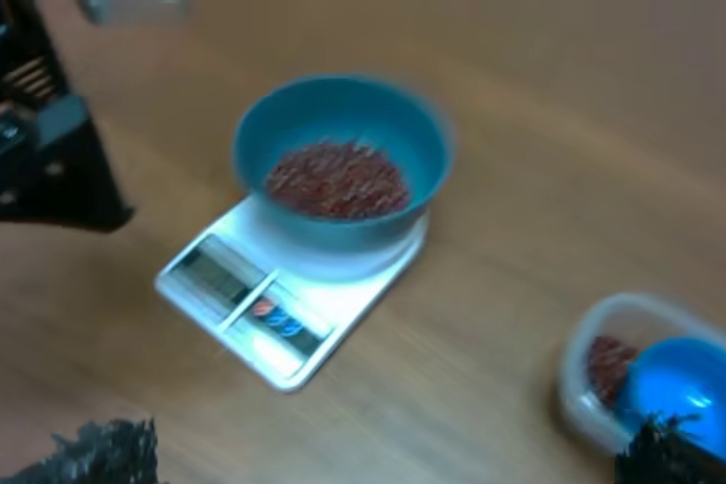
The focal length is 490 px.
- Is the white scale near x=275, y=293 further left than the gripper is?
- yes
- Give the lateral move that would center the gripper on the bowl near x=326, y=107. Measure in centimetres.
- About 6.4 cm to the left.
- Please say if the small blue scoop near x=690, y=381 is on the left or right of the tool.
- Right, no doubt.
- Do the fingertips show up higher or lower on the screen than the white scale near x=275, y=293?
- In the image, the fingertips appear lower than the white scale near x=275, y=293.
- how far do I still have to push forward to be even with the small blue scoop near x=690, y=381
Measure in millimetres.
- I'd say 208 mm.
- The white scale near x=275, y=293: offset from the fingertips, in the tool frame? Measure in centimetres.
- You'd move 9.8 cm to the left, 11.2 cm down and 27.9 cm forward.
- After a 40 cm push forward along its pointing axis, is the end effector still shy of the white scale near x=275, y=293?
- no
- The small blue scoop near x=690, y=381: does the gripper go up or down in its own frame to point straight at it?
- You'd move down.
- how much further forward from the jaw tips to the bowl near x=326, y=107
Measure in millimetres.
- Around 390 mm to go.
